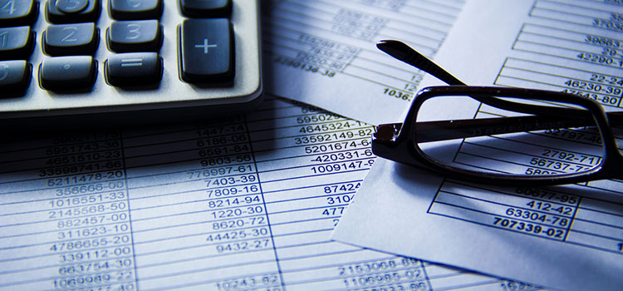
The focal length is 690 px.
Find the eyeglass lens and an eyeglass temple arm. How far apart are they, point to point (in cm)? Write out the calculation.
Eyeglass lens: pixel (508, 137), depth ≈ 18.9 cm
Eyeglass temple arm: pixel (451, 80), depth ≈ 19.0 cm
Difference in the image plane ≈ 2.2 cm
Depth difference = 19.0 - 18.9 = 0.1 cm
Total distance = √(difference in the image plane² + depth difference²) = √(2.2² + 0.1²) = 2.2 cm
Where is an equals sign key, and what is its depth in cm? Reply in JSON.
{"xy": [134, 69], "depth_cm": 18.9}
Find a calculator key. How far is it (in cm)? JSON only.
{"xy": [206, 51], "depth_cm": 19.3}
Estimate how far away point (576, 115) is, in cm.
18.2
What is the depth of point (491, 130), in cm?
18.4
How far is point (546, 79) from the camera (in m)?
0.202
